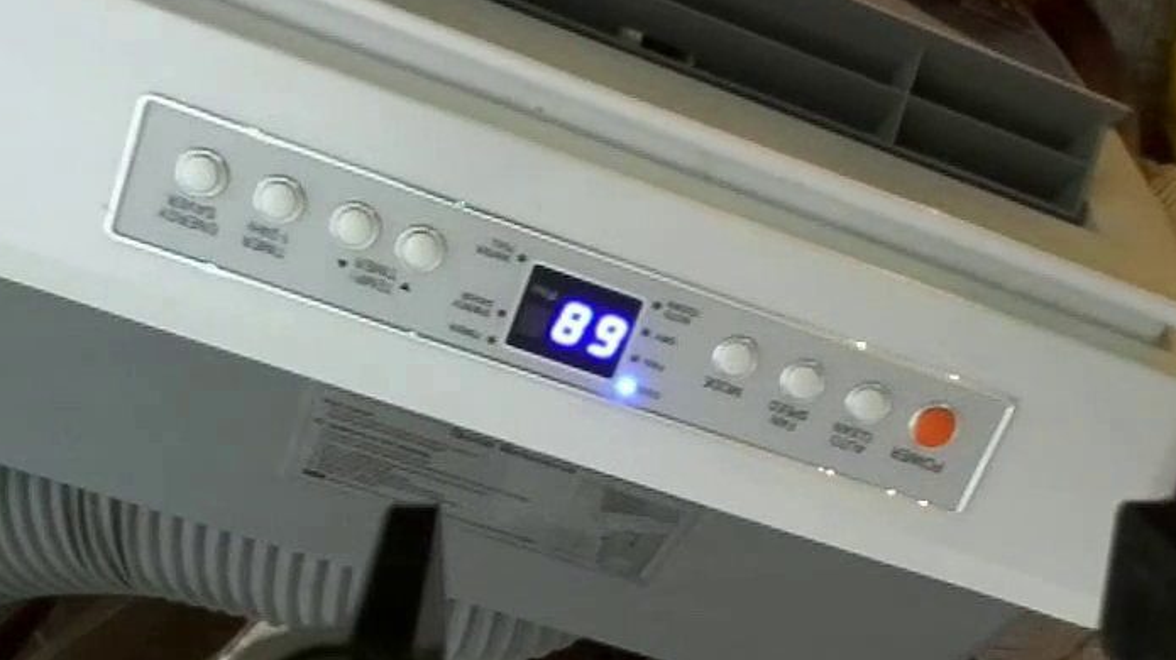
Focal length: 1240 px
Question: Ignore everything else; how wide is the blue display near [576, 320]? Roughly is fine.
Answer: 4 cm

